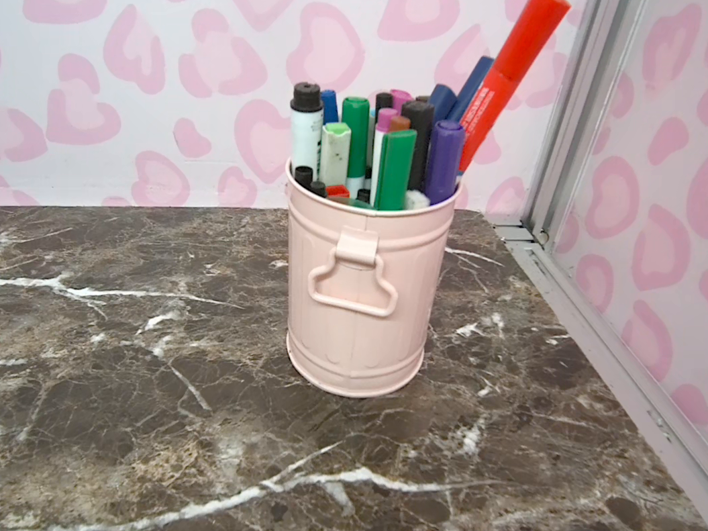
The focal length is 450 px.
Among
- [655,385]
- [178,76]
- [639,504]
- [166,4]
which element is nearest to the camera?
[639,504]

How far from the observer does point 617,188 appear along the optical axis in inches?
16.59

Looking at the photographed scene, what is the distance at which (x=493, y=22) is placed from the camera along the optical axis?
1.464ft

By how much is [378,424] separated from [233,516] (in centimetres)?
9.2

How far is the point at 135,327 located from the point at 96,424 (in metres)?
0.078

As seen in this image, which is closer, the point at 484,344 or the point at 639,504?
the point at 639,504

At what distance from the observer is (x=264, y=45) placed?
16.92 inches

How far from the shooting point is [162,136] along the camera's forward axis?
1.488 ft

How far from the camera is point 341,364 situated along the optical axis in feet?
0.869

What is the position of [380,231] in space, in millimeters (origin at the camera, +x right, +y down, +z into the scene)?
(12, -14, 218)

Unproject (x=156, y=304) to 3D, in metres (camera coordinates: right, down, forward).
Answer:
(-0.147, 0.028, 0.326)

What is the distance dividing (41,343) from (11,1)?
0.938ft

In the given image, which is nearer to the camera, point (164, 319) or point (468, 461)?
point (468, 461)

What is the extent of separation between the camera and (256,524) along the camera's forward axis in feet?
0.669

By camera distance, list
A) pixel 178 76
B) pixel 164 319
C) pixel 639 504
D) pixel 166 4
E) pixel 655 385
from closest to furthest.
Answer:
pixel 639 504
pixel 164 319
pixel 655 385
pixel 166 4
pixel 178 76

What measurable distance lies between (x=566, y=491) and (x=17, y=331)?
0.349m

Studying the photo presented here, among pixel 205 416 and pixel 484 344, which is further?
pixel 484 344

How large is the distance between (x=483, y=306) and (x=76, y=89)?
411mm

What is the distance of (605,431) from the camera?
0.268m

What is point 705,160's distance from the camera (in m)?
0.340

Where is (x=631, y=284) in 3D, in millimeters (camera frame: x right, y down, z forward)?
(238, 17, 400)

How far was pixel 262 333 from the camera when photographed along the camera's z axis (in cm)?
31.1

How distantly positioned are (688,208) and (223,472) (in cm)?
36.8
